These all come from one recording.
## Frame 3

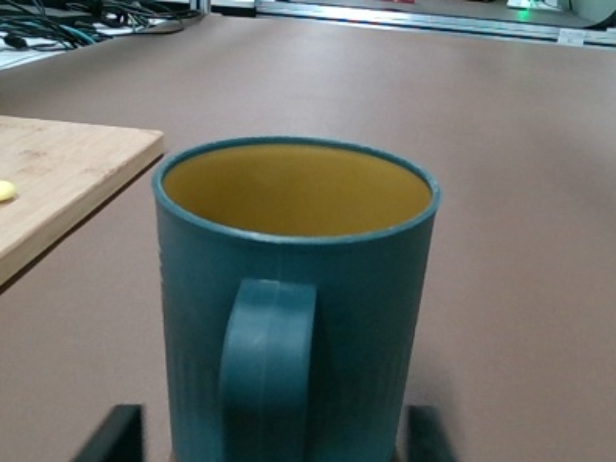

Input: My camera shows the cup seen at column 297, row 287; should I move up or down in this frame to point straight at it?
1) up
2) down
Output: 1
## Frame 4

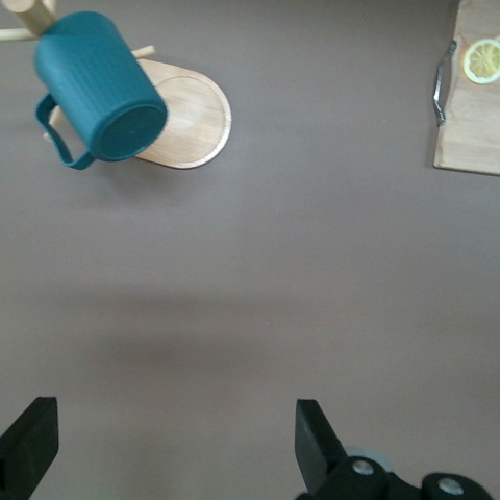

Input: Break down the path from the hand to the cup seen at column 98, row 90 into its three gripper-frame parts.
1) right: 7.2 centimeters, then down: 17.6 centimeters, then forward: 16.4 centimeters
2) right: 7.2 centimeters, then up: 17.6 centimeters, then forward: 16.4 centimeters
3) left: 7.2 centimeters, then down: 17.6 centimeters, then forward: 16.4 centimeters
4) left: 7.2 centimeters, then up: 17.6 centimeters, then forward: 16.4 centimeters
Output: 4
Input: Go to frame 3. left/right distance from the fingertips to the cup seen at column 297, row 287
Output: Right: 0.7 centimeters
